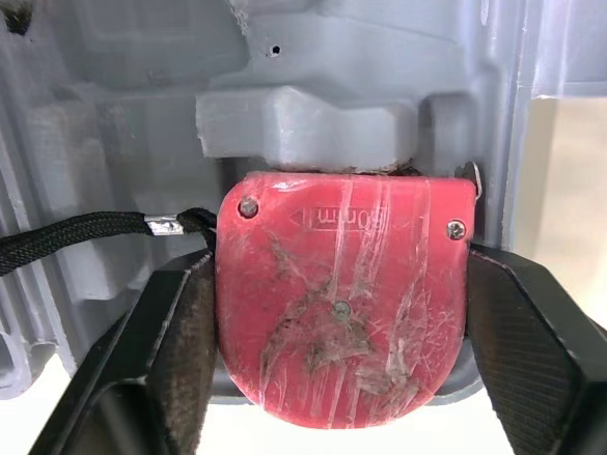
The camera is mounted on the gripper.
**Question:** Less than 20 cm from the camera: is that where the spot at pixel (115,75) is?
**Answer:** yes

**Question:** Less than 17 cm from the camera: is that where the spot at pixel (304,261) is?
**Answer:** yes

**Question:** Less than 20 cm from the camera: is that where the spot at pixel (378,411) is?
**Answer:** yes

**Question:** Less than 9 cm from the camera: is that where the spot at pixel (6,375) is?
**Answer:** no

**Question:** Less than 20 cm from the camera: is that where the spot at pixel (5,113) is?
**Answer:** yes

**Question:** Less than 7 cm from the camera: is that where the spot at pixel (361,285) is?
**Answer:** no

